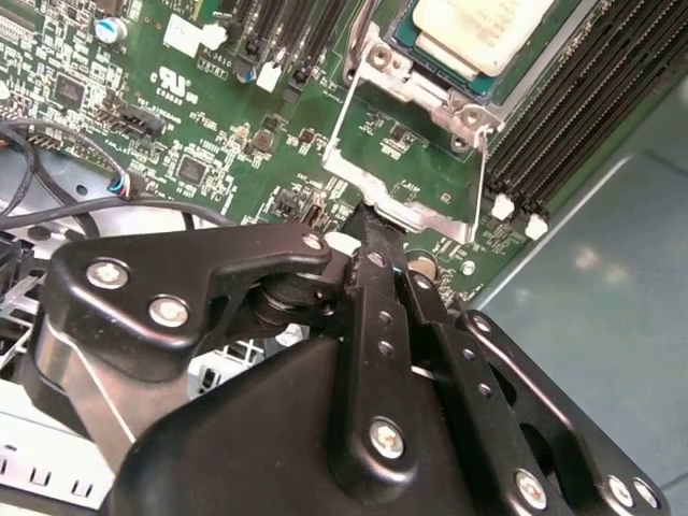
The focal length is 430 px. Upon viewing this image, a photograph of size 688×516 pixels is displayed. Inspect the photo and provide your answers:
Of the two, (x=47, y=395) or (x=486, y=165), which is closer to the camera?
(x=47, y=395)

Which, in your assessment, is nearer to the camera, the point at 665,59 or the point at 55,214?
the point at 665,59

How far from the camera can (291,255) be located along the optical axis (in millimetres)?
104

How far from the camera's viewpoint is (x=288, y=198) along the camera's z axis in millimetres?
206

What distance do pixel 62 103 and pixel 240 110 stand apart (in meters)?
0.078

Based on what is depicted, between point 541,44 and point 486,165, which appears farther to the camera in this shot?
point 486,165

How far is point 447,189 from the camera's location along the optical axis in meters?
0.204

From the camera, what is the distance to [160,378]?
67 mm

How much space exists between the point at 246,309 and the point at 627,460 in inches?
3.66

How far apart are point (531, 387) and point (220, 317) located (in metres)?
0.075

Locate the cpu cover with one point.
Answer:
[403,206]

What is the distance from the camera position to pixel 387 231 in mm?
152

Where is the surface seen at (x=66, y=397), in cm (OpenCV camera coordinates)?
(-4.7, 2.4, 7.1)

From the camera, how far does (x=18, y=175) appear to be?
20.7cm

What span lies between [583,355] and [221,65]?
8.54 inches

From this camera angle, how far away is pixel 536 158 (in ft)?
0.629

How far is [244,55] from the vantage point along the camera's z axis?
0.164m

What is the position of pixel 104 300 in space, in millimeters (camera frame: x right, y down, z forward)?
(-36, 7, 64)
